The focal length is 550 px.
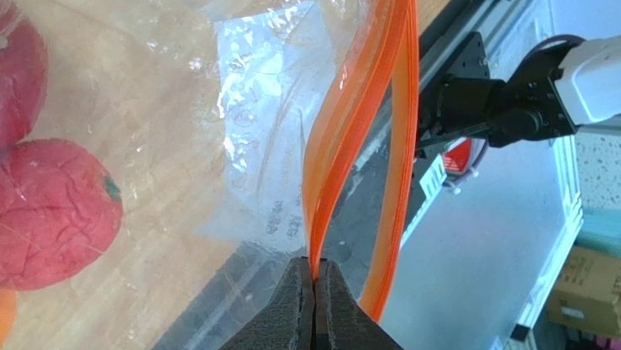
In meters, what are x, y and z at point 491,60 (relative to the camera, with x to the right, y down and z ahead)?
(0.223, -0.140, 0.675)

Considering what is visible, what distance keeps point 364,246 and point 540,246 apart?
51.9cm

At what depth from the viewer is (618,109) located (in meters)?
0.452

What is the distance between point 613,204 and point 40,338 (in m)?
2.800

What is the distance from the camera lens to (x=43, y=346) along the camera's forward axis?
31.7cm

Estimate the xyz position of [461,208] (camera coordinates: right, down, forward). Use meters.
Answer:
(0.189, 0.042, 0.679)

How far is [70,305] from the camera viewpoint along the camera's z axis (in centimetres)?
32.6

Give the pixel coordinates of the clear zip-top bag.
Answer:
[202,72]

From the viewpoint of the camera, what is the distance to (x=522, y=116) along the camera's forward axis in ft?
1.623

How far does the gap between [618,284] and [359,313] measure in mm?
3523

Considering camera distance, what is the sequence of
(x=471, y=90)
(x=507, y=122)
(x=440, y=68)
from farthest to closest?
(x=440, y=68), (x=471, y=90), (x=507, y=122)

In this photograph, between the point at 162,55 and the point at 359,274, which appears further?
the point at 359,274

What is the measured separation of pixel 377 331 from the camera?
3.69 inches

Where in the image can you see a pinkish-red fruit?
(30, 214)

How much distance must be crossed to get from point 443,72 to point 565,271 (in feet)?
10.262

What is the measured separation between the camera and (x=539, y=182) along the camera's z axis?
864mm

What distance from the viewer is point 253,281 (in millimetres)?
438

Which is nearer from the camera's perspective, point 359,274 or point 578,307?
point 359,274

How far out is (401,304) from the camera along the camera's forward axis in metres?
0.605
